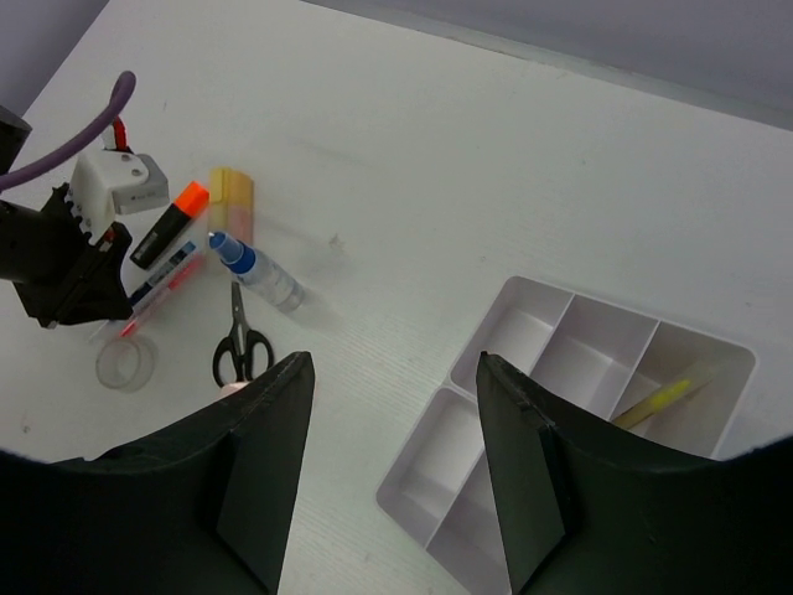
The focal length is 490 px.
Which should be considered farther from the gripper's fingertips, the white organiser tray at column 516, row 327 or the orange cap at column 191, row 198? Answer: the orange cap
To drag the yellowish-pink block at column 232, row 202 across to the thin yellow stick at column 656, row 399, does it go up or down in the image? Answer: down
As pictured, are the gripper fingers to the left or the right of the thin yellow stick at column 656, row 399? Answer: left
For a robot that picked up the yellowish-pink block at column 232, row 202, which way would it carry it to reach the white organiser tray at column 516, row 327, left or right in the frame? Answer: right
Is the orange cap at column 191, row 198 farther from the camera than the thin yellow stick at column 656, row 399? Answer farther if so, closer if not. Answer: farther
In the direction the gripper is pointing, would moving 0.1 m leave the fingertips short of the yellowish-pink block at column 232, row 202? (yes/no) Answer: yes
